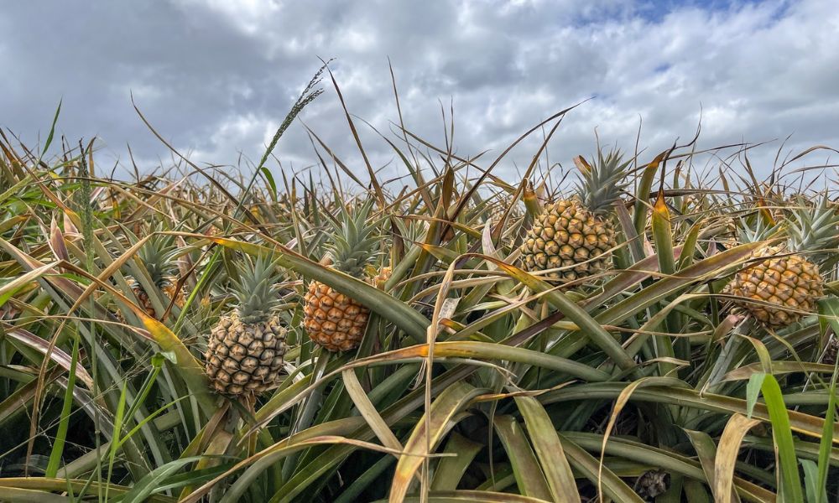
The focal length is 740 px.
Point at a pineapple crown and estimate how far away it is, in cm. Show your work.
Position in the image: (354, 240)
Edge pixels: (348, 273), (364, 202)
Apparent size = √((364 - 348)² + (273 - 202)²) = 73 px
Physical size ≈ 11.6 cm
Depth = focal length · physical size / apparent size = 740 · 11.6 / 73 = 117.6 cm
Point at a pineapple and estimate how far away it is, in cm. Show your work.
Position in the image: (331, 303)
Edge pixels: (328, 349), (368, 201)
Apparent size = √((368 - 328)² + (349 - 201)²) = 153 px
Physical size ≈ 23.9 cm
Depth = focal length · physical size / apparent size = 740 · 23.9 / 153 = 115.6 cm
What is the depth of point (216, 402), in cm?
112.5
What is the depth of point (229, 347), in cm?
103.7
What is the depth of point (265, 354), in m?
1.042
